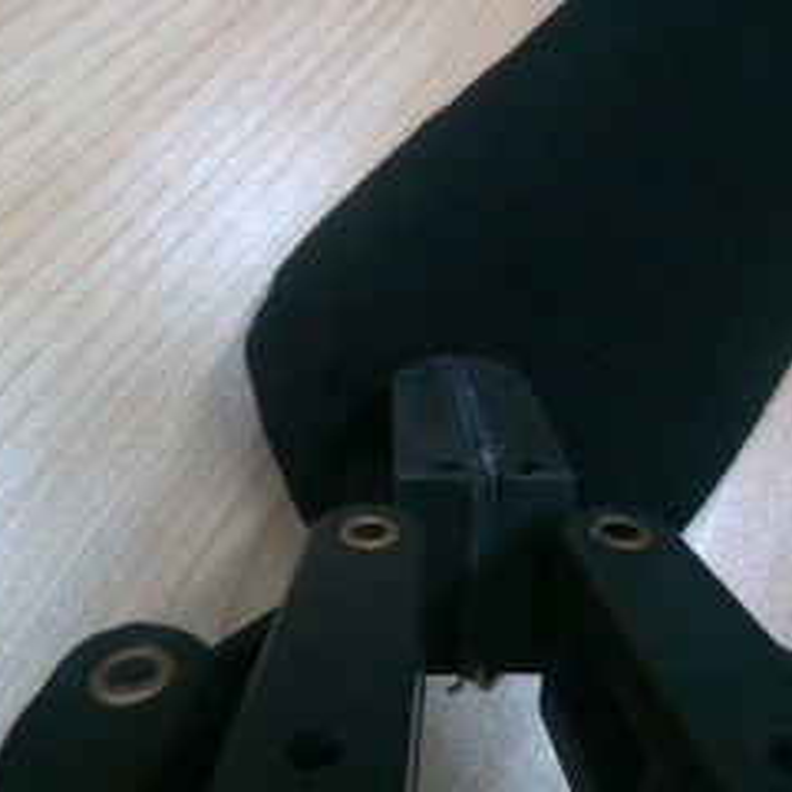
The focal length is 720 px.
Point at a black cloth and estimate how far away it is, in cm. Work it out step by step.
Location: (605, 226)
Edge pixels: (443, 111), (784, 370)
Span in pixels = sqrt((784 - 443)^2 + (370 - 111)^2) = 428 px
Actual span: about 8.1 cm
Depth = focal length * actual span / span in pixels = 720 * 8.1 / 428 = 13.6 cm
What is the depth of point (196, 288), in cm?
12.0
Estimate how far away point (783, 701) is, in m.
0.05
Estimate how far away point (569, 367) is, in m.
0.11
